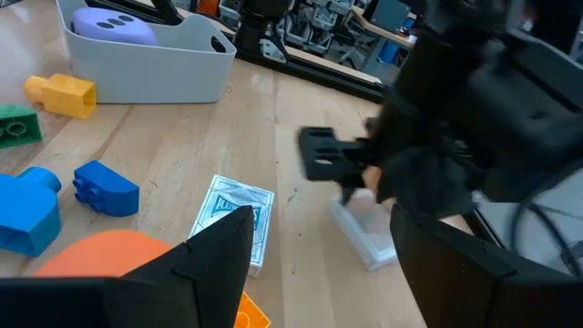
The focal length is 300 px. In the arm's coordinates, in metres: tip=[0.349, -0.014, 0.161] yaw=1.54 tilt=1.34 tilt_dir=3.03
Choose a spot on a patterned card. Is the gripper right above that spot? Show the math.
Patterned card: pixel (230, 194)
Spot straight below the gripper: below the picture
Error right in the picture ≈ -0.033 m
Error up in the picture ≈ 0.145 m
Picture right, in the arm's axes = (cos(yaw), sin(yaw)) = (cos(1.54), sin(1.54)) = (0.031, 1.000)
Picture up, in the arm's axes = (-sin(yaw), cos(yaw)) = (-1.000, 0.031)
Move = error right × picture right + error up × picture up = -0.033 × (0.031, 1.000) + 0.145 × (-1.000, 0.031) = (-0.146, -0.029) m
Target = tip + move = (0.349, -0.014) + (-0.146, -0.029) = (0.203, -0.043) m
Distance to move = √((-0.146)² + (-0.029)²) = 0.149 m
Lined up (within 0.02 m)? 0.149 ≥ 0.02, so no
